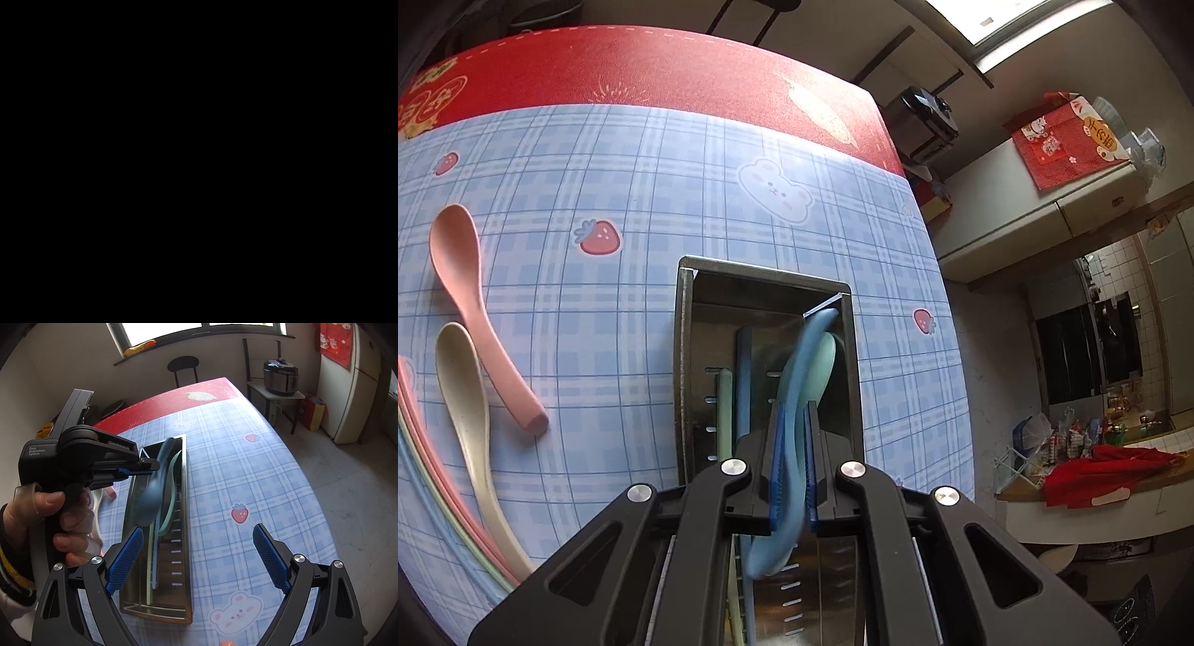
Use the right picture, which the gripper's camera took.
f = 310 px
What's the distance to the tablecloth at (647, 174) from the camera position?
=> Around 17.2 centimetres
Camera distance of the blue spoon at (796, 398)?
=> Around 12.6 centimetres
Is the spot at (933, 485) out past 30 centimetres from the camera? (Y/N)
=> N
What's the difference between how far the spot at (1017, 266) is and how far the steel tray at (683, 378) is from the camera?
=> Around 137.9 centimetres
